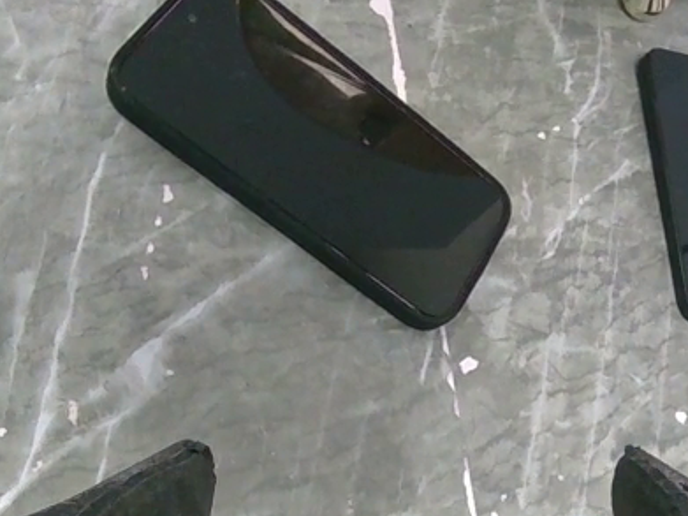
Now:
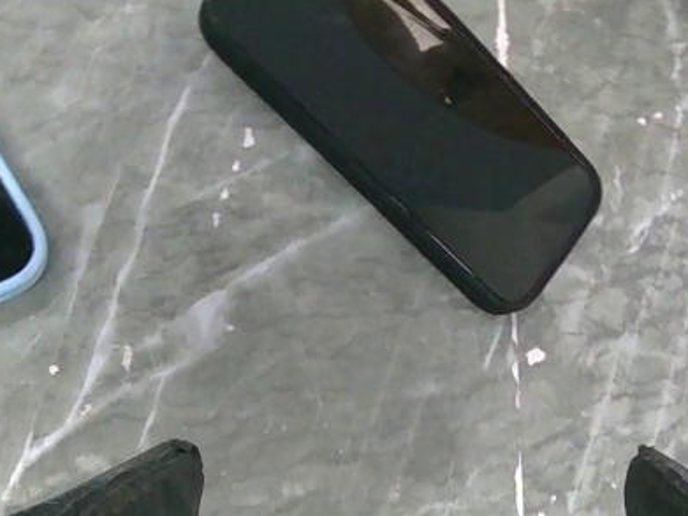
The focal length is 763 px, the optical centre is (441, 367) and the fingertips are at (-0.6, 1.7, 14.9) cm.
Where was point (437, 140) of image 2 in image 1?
[354, 177]
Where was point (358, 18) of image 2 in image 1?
[267, 74]
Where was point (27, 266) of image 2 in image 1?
out of view
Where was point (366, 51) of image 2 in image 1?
[278, 103]
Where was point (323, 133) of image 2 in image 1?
[239, 182]
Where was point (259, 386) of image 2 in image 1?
[204, 424]
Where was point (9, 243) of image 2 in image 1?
out of view
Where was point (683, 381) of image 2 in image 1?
[614, 371]
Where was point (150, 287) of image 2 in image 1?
[88, 344]
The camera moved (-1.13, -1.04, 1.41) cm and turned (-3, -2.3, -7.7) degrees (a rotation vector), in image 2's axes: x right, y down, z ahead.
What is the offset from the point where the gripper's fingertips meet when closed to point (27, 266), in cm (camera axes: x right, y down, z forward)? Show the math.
In image 1: out of view, so can't triangulate
Estimated depth ≈ 20.6 cm
Right of the camera = (x - centre x) × depth / focal length = (27 - 441) × 20.6 / 763 = -11.2 cm
Down from the camera = (y - centre y) × depth / focal length = (266 - 367) × 20.6 / 763 = -2.7 cm
Offset = (right, down, depth) - fingertips = (-11.2, -2.7, 20.6) - (-0.6, 1.7, 14.9) = (-10.6, -4.4, 5.7) cm
Between the fingers? no
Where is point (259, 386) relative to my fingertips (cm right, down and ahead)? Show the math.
In image 1: (204, 424)
Lens distortion: small
Corrected for the turn = (204, 424) rotated by (3, 2.3, 7.7) degrees = (235, 354)
Shift in y = 354 - 386 = -32 px
Pixels from centre = 354 - 367 = -13 px
Depth = (focal length × move down - pixels from centre × move ahead) / shift = (763 × (-1.04) - (-13) × 1.41) / (-32) = (-793.52 - (-18.33)) / (-32) = -775.19 / (-32) = 24.2 cm
Right of the camera = (x - centre x) × depth / focal length = (259 - 441) × 24.2 / 763 = -5.8 cm
Down from the camera = (y - centre y) × depth / focal length = (386 - 367) × 24.2 / 763 = 0.6 cm
Offset = (right, down, depth) - fingertips = (-5.8, 0.6, 24.2) - (-0.6, 1.7, 14.9) = (-5.2, -1.1, 9.3) cm
Between the fingers? no
